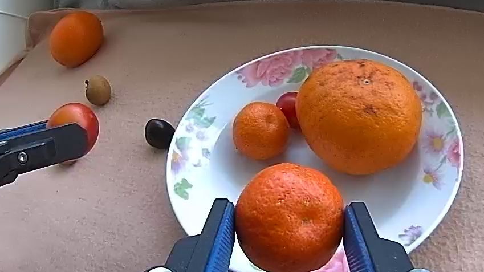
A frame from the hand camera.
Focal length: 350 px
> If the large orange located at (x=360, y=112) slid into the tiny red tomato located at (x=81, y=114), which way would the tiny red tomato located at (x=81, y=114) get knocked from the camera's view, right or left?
left
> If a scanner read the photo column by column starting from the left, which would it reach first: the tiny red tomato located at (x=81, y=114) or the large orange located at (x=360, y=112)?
the tiny red tomato
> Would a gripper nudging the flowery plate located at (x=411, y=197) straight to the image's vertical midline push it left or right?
left
